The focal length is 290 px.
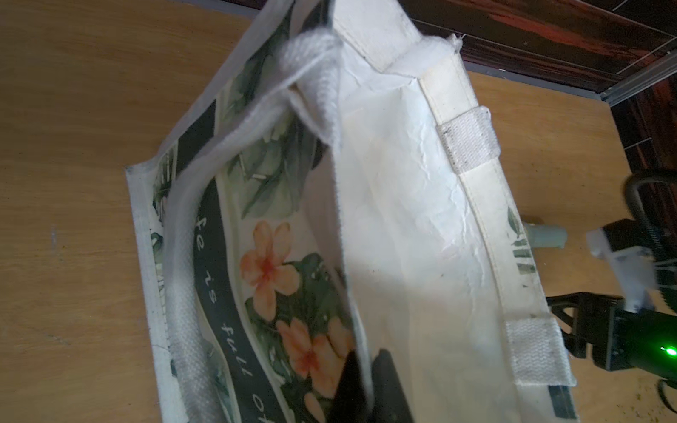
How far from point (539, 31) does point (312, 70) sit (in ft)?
2.075

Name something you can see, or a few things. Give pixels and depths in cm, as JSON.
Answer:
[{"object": "bag", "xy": [410, 209], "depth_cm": 20.6}]

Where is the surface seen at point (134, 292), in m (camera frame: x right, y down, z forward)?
(-0.201, 0.075, 0.305)

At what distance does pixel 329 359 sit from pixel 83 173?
1.172 feet

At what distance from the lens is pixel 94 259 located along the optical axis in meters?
0.303

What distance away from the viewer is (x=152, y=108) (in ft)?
1.161

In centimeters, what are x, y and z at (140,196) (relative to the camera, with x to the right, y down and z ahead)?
(-20.9, -1.5, 32.3)

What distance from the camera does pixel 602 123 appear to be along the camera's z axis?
0.652 m

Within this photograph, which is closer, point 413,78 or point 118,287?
point 413,78

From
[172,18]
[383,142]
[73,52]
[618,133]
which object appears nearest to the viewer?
[383,142]

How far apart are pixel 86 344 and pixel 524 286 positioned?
381 mm

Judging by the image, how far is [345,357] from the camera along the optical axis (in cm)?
8.3

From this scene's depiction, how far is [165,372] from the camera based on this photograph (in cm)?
29.4

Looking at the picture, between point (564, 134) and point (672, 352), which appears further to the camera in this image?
point (564, 134)

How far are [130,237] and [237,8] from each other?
1.067ft

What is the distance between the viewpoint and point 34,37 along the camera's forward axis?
0.338m

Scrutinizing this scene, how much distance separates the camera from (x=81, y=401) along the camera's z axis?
0.903ft

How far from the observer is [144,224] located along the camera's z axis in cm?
31.8
